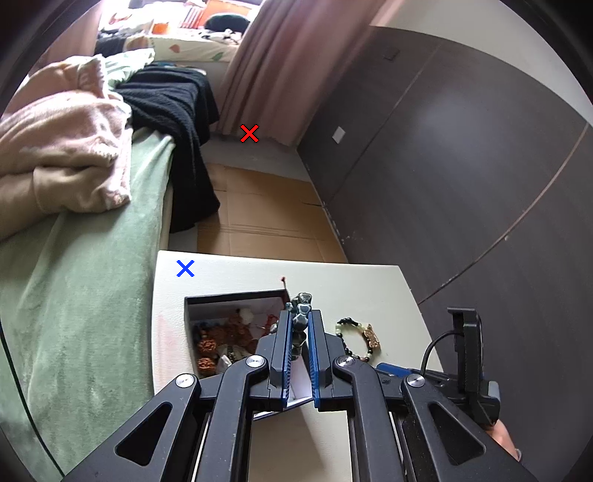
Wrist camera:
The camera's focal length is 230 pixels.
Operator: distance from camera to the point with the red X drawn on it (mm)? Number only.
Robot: 1360
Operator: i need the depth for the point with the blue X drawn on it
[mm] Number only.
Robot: 250
